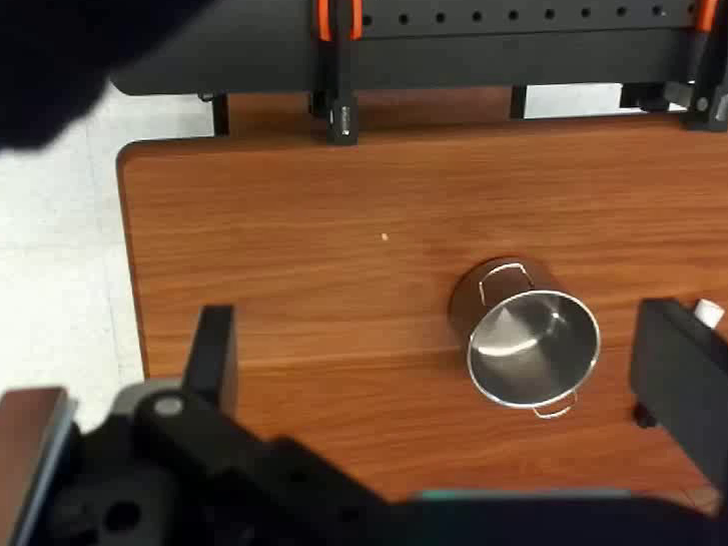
> Any idea how far the pot near (x=534, y=353) is from the table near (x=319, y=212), in inches? No need to be exact.
around 8 inches
> Does the pot fit in 10 inches of space side to side? Yes or no?
yes
> Tell me how far into the scene the pot sits, measured from the camera. Give it in inches. No need to be exact.
around 23 inches
